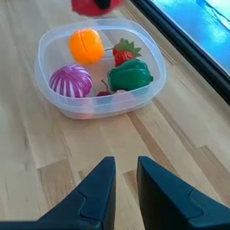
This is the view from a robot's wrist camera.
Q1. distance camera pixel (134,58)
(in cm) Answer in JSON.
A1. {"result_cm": 37.8}

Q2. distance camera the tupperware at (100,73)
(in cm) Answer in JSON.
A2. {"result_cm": 40.3}

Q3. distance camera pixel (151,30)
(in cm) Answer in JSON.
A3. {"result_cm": 48.3}

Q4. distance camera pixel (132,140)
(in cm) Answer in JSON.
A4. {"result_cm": 32.9}

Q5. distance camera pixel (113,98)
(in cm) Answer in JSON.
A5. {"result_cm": 32.7}

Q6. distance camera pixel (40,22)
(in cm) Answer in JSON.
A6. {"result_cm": 49.6}

